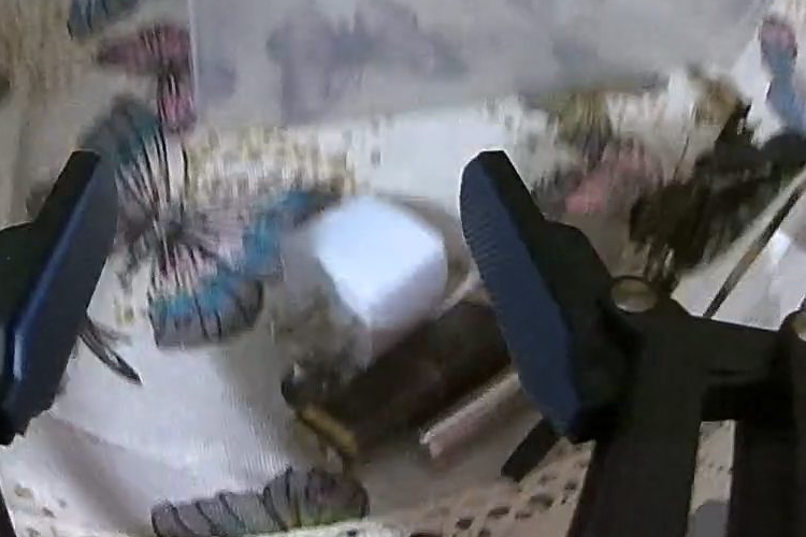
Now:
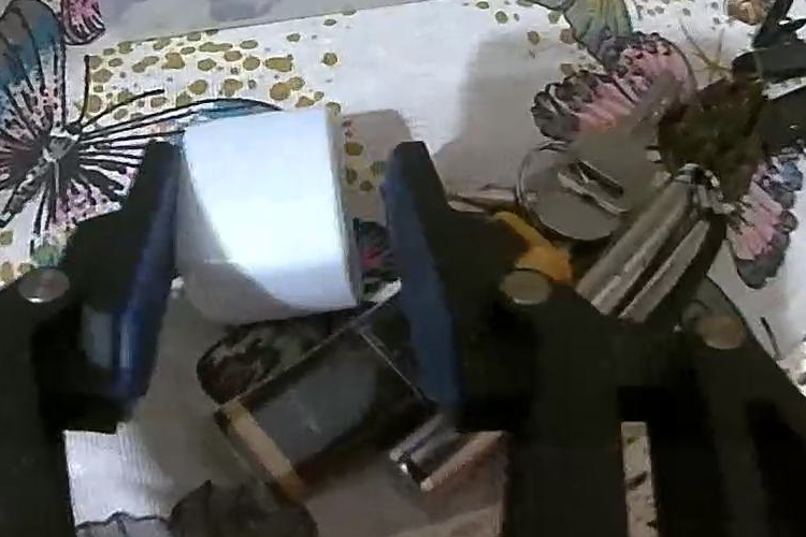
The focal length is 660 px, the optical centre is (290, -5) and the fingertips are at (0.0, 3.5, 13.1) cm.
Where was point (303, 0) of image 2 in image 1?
[352, 105]
